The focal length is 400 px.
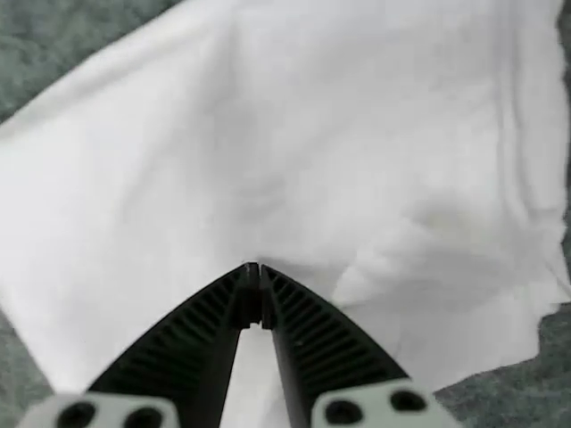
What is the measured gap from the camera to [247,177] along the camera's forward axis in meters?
0.138

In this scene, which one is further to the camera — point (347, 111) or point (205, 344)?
point (347, 111)

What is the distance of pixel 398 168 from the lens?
5.38 inches

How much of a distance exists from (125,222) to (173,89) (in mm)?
49

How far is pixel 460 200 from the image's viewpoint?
136mm

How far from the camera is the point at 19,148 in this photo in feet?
0.443

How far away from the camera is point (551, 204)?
0.138m

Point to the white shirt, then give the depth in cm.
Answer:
(357, 135), 13.4 cm

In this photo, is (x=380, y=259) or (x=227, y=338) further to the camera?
(x=380, y=259)

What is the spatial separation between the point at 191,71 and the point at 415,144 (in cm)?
7.6

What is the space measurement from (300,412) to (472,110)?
4.16 inches

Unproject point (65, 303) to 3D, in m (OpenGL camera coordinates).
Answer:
(-0.077, -0.035, -0.151)

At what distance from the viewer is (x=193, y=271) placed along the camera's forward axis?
0.485 feet

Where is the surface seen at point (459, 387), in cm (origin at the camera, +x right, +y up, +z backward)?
(7.2, -6.9, -15.8)

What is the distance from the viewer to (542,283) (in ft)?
0.470

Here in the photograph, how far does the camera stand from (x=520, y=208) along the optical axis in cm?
13.7

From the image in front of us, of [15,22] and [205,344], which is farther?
[15,22]

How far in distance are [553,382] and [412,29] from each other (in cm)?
14.4
